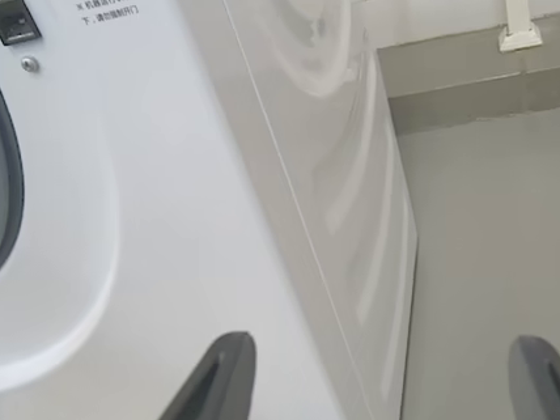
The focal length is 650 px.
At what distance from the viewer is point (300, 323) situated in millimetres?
378

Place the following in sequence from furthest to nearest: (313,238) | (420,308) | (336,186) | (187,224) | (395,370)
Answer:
(420,308) → (395,370) → (336,186) → (313,238) → (187,224)

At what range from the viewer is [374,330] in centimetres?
53.1

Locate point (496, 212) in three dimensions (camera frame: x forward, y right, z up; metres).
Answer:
(0.804, 0.284, -0.003)

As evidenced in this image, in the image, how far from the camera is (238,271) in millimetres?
364

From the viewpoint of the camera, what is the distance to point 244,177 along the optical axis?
1.085ft

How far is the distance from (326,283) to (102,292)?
5.54 inches

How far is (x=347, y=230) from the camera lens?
0.492 m

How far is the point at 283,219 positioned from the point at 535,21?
36.10 inches

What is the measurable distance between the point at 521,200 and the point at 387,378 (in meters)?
0.374

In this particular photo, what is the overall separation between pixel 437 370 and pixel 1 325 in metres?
0.393

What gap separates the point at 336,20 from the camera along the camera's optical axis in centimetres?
54.1

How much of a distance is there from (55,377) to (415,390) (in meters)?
0.330

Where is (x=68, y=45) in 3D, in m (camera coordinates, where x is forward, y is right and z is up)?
(0.316, -0.097, 0.077)

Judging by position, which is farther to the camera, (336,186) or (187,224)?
(336,186)

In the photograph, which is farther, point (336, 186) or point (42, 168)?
point (336, 186)

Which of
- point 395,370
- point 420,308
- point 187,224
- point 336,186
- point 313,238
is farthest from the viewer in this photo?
point 420,308

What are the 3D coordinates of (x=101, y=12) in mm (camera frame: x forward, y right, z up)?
(298, -78, 87)

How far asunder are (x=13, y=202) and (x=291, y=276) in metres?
0.174

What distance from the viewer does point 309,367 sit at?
0.396 meters

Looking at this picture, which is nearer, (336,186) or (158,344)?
(158,344)

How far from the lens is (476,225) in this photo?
794 mm

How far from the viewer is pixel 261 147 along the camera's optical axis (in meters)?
0.352
